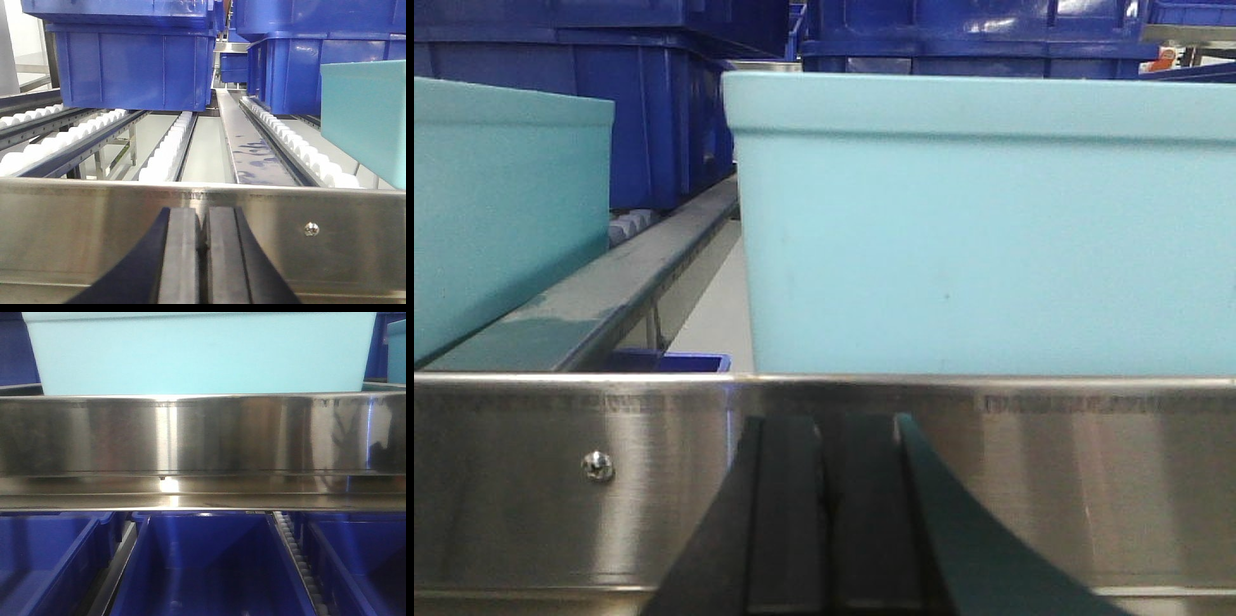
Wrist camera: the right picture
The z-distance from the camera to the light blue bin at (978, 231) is 22.4 cm.
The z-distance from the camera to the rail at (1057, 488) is 21.4 cm.
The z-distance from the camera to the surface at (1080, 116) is 21.0 cm.
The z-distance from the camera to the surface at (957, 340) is 23.6 cm.
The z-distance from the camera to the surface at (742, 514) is 8.4 cm.
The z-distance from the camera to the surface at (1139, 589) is 21.6 cm.
